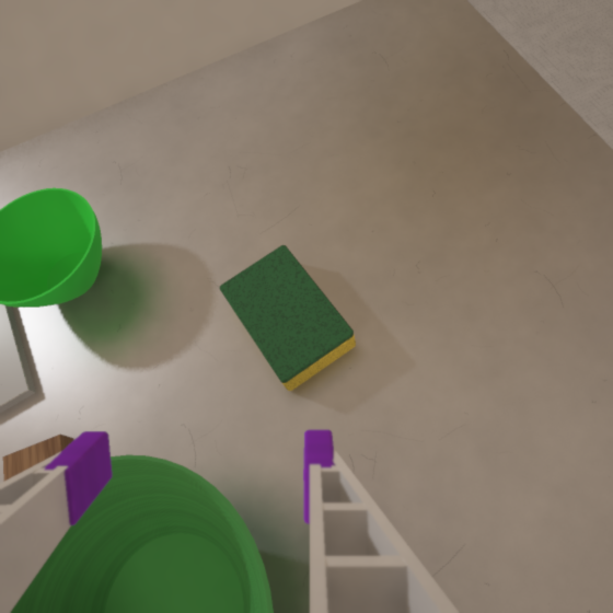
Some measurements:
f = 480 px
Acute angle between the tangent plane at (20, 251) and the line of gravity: 31 deg
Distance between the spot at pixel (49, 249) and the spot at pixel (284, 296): 10.0 inches
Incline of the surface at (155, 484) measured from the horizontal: 67 deg
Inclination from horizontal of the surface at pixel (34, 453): 0 deg
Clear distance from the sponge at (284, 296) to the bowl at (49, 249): 4.4 inches
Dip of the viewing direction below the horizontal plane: 63 deg
